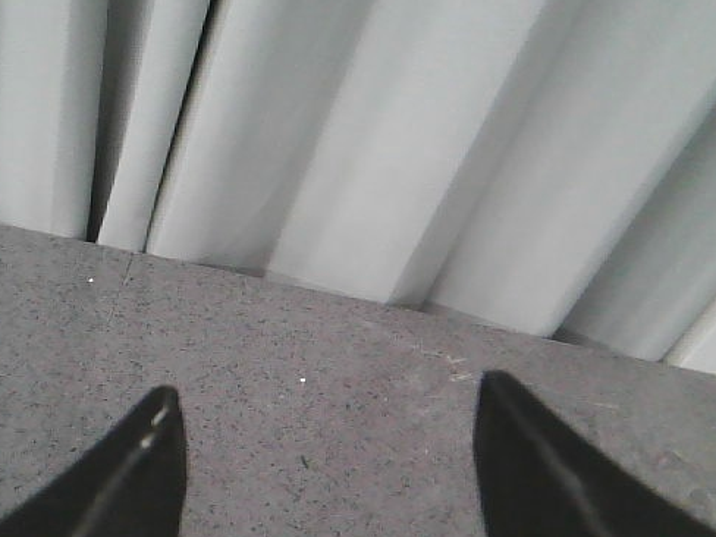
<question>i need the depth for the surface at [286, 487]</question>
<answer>51.7 centimeters.</answer>
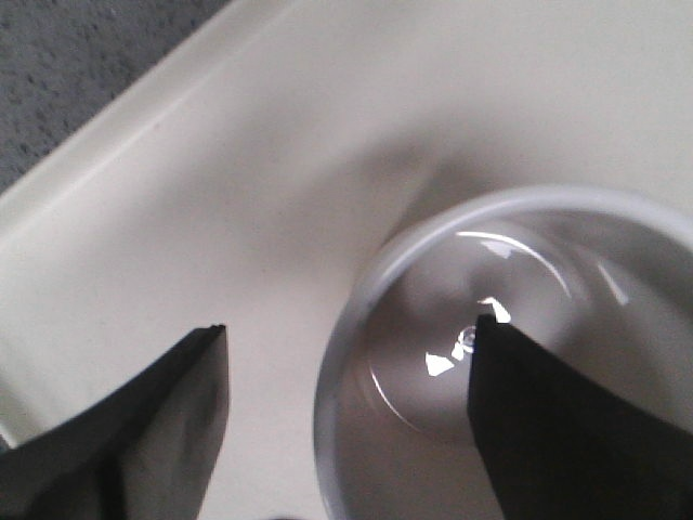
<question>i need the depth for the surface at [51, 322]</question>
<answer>19.1 centimeters.</answer>
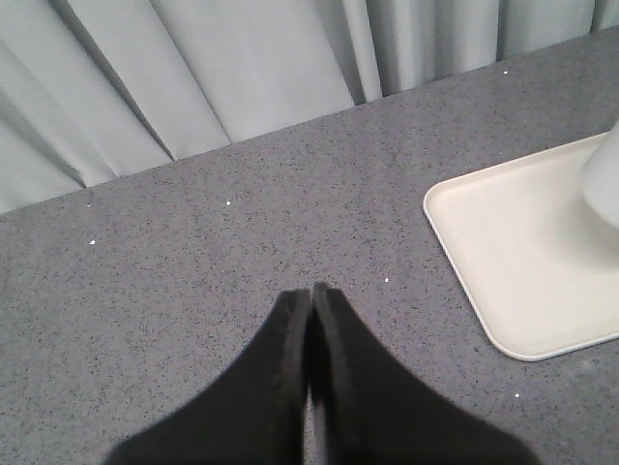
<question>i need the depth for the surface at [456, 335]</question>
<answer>43.5 centimeters.</answer>
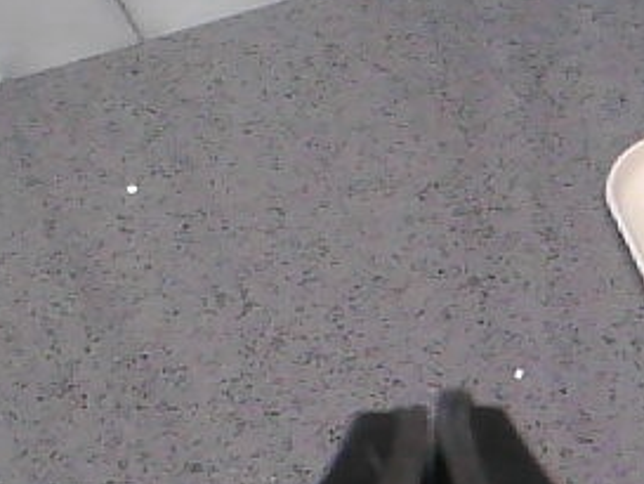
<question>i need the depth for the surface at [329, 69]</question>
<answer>64.2 centimeters.</answer>
